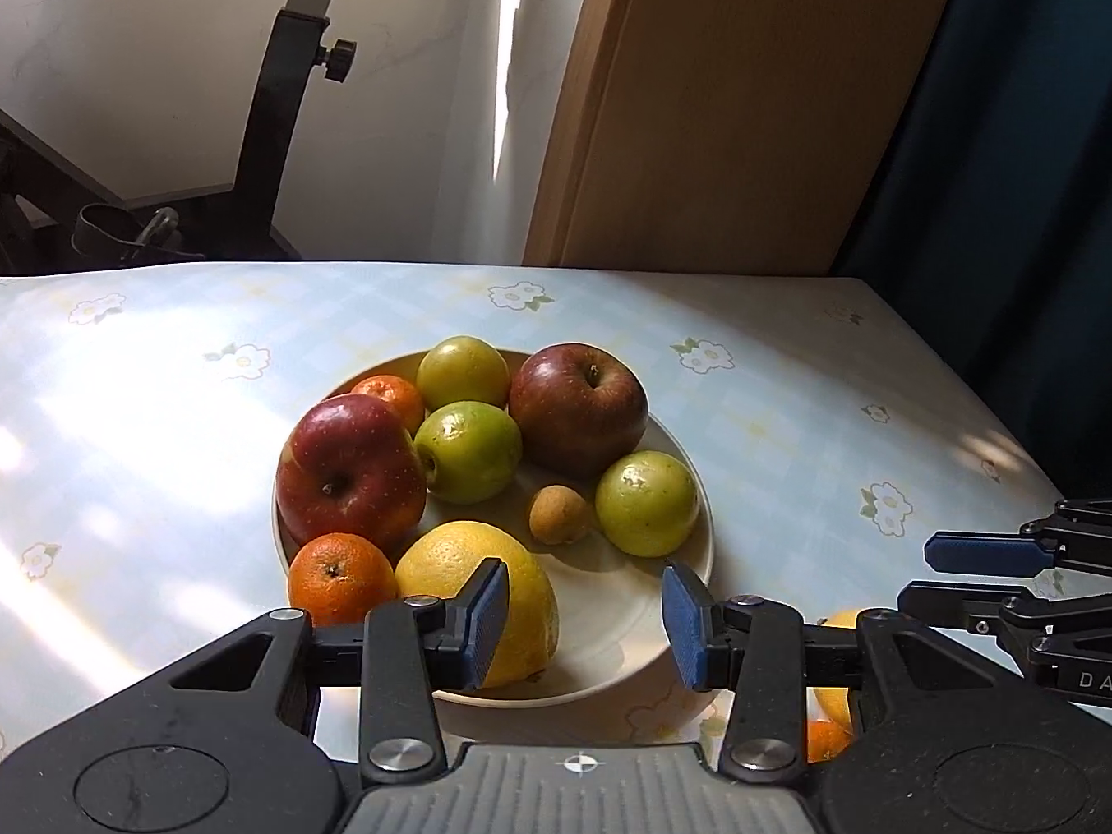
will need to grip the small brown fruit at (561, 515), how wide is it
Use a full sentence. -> In reality, the small brown fruit at (561, 515) is 2.8 centimeters wide.
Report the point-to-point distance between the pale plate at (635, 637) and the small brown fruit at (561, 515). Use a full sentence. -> The direct distance between the pale plate at (635, 637) and the small brown fruit at (561, 515) works out to 6.0 centimeters.
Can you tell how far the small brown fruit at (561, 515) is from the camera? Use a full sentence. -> The range from the camera to the small brown fruit at (561, 515) is 25.9 centimeters.
